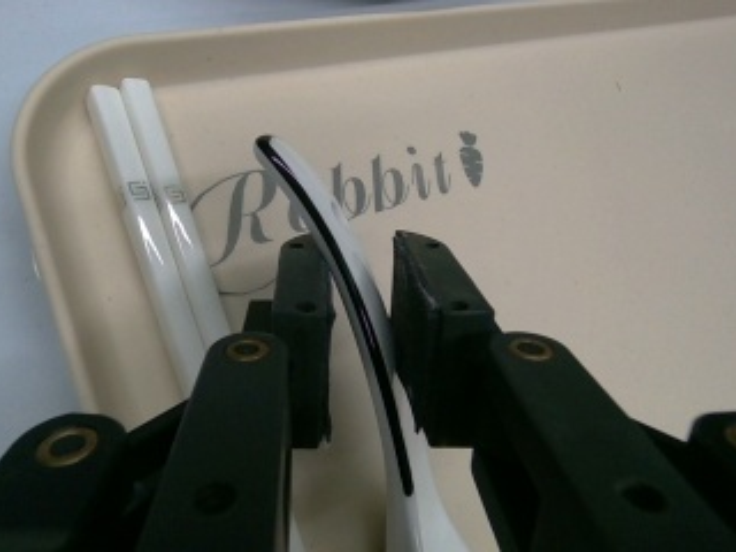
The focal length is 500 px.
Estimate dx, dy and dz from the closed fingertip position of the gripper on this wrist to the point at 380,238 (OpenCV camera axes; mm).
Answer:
(3, -13, 28)

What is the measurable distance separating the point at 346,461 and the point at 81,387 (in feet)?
0.20

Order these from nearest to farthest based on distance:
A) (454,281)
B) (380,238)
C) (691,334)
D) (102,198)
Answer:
(454,281) < (102,198) < (380,238) < (691,334)

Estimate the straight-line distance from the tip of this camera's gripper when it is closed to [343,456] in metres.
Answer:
0.04

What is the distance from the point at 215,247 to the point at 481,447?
0.254 ft

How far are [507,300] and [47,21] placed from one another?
0.15 metres

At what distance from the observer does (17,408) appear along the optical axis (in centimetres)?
9.6

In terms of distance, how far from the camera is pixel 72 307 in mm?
97

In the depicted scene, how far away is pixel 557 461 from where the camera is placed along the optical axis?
54 millimetres

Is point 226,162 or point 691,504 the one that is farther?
point 226,162

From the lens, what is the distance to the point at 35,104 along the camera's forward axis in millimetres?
103

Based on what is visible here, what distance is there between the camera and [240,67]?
0.14 meters

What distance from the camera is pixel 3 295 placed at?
101 millimetres

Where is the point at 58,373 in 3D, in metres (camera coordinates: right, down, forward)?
(-0.066, 0.021, 0.101)

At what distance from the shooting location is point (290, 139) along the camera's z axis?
5.47 inches

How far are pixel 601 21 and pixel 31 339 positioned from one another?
0.23m

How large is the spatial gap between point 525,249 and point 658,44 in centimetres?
14.0

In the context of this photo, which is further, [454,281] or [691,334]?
[691,334]

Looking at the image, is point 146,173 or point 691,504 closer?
point 691,504

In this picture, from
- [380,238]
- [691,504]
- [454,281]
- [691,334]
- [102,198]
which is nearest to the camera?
[691,504]

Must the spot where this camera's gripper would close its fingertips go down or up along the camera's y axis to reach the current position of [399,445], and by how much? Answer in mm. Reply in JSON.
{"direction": "down", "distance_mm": 29}

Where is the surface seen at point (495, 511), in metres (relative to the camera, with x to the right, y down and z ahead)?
(0.018, 0.033, 0.071)

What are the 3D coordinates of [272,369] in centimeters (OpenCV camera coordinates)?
(-1.3, 1.3, 6.7)

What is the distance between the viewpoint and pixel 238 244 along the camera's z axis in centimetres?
12.3

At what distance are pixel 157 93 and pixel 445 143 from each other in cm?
8.7

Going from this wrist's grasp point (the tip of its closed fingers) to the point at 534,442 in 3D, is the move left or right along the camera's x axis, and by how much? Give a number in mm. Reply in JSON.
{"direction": "right", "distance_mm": 19}

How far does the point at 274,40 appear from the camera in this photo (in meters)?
0.14
